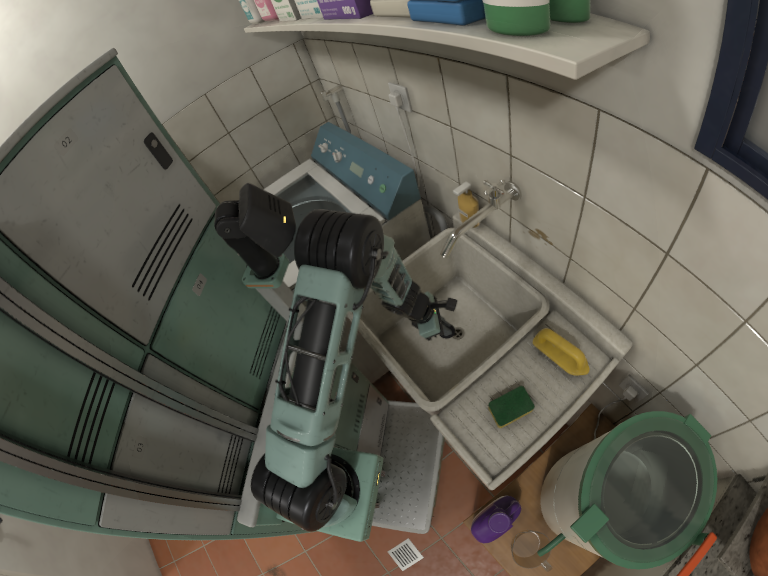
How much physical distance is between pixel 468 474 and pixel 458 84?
1507mm

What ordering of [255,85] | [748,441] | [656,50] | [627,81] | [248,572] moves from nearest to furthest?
[656,50]
[627,81]
[748,441]
[255,85]
[248,572]

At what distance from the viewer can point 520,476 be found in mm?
1004

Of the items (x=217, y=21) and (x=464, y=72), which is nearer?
(x=464, y=72)

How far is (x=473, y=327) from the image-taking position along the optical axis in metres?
1.107

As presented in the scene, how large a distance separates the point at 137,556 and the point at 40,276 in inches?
87.87

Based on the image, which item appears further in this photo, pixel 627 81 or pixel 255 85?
pixel 255 85

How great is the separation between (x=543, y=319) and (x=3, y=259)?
3.469ft

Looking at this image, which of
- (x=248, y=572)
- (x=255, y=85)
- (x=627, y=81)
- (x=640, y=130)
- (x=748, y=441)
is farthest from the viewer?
(x=248, y=572)

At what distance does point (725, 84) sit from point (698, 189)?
17.8 cm

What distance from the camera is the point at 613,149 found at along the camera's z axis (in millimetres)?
468

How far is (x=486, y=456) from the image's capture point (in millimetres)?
710

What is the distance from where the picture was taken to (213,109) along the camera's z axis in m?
1.125

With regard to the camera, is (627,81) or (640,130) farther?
(640,130)

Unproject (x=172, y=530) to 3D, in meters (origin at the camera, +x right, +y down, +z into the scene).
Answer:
(-0.328, 0.376, 0.383)

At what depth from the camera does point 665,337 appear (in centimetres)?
59.1

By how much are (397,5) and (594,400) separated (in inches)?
49.99

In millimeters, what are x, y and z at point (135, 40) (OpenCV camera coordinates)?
(-855, -851, 775)

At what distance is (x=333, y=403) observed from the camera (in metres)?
0.470

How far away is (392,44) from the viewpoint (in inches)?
30.28

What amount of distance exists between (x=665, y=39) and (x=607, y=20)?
3.30 inches

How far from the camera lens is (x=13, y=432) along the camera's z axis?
0.638 ft

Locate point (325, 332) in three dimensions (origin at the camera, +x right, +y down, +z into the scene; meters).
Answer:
(-0.077, 0.059, 0.455)
